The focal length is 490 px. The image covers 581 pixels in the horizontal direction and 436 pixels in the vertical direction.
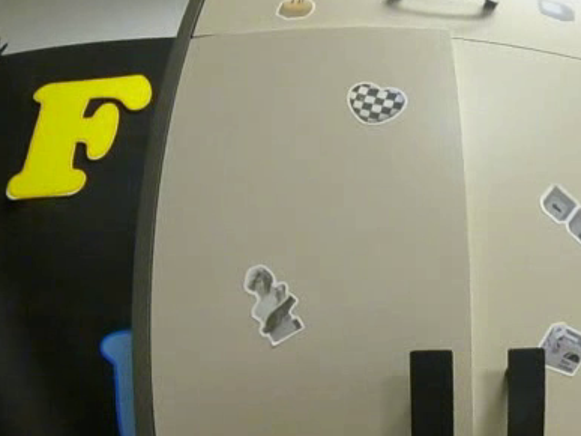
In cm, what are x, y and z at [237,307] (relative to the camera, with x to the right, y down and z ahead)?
(-4.1, 7.5, 36.0)

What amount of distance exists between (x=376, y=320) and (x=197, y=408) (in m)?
0.160

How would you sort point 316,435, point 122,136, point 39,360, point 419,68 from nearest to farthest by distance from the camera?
point 316,435, point 419,68, point 39,360, point 122,136

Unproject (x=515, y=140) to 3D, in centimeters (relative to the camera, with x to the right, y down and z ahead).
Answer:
(19.6, -8.8, 39.7)

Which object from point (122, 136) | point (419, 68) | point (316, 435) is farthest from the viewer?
point (122, 136)

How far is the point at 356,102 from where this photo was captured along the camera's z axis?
40.1cm

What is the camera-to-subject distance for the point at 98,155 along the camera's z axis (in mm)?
926

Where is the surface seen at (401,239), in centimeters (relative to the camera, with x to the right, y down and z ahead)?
(8.3, 1.8, 35.6)

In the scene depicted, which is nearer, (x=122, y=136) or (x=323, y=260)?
(x=323, y=260)

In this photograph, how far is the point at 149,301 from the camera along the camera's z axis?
376 millimetres

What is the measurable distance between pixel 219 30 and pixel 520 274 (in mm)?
400

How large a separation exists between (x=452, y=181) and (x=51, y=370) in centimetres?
78.6

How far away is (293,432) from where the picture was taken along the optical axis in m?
0.325

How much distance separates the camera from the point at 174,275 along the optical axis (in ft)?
1.237

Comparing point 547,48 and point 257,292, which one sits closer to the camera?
point 257,292

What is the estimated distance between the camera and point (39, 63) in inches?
38.70

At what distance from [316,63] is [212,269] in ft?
0.741

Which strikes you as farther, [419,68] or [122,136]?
[122,136]

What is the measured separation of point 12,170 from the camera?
35.08 inches

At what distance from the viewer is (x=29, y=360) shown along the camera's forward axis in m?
0.779

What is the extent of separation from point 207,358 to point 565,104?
42.3 cm

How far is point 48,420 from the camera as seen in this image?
0.747m

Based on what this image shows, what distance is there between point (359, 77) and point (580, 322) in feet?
1.009
